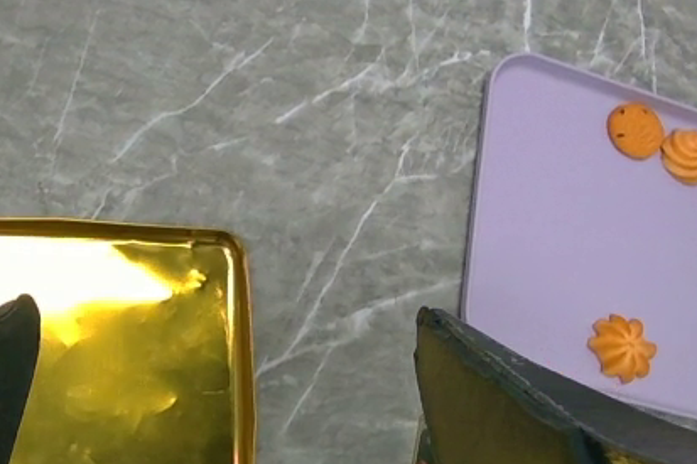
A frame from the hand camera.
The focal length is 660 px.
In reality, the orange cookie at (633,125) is 4.1cm wide.
